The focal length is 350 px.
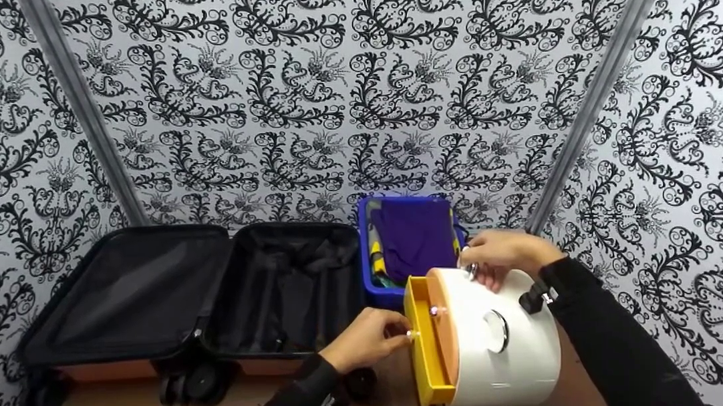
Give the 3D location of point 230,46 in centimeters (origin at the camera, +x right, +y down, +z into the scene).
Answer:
(-27.5, -32.9, 73.1)

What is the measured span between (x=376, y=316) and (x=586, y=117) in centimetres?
72.9

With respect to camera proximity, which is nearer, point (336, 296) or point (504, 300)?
point (504, 300)

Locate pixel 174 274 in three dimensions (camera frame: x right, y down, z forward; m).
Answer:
(-0.430, 0.164, 0.799)

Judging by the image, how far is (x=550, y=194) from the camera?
40.32 inches

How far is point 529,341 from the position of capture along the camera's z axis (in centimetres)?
54.2

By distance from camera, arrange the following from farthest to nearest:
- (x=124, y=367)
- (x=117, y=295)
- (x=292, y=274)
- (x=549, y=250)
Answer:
(x=292, y=274)
(x=117, y=295)
(x=124, y=367)
(x=549, y=250)

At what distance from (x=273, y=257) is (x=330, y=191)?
0.806ft

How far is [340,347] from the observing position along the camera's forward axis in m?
0.55

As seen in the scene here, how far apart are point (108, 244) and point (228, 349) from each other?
16.88 inches

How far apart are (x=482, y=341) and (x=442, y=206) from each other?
521mm

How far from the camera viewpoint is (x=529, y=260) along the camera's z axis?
549 millimetres

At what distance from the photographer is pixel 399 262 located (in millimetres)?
815

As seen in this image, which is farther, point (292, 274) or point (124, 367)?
point (292, 274)

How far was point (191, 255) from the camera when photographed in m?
0.84

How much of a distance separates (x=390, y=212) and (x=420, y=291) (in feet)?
0.97

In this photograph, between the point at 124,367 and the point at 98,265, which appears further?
the point at 98,265

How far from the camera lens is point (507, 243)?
1.864 feet

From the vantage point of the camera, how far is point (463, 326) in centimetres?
55.1

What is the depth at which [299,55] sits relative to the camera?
0.75 m

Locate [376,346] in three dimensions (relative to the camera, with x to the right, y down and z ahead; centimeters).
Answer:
(2.5, 23.4, 57.2)

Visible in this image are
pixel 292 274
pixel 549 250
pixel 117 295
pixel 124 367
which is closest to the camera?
pixel 549 250

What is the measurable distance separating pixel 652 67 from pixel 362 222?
2.335 ft
